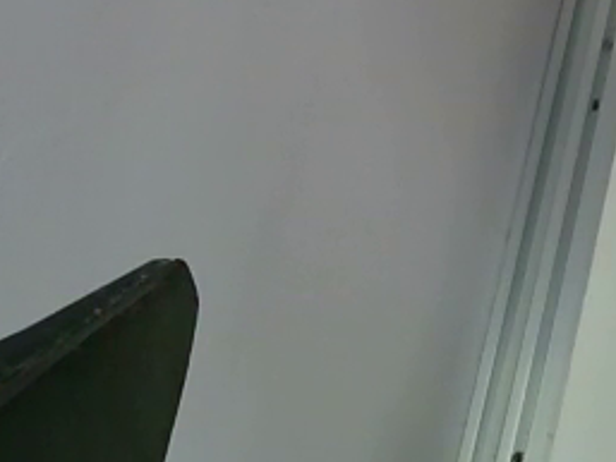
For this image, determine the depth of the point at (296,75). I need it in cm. About 44.9 centimeters.
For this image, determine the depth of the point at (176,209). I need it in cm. About 40.7 centimeters.
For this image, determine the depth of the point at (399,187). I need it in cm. About 53.1 centimeters.
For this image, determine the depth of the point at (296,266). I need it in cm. About 47.2 centimeters.
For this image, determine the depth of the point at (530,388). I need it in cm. About 58.6 centimeters.
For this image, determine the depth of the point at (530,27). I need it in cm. About 62.0 centimeters.
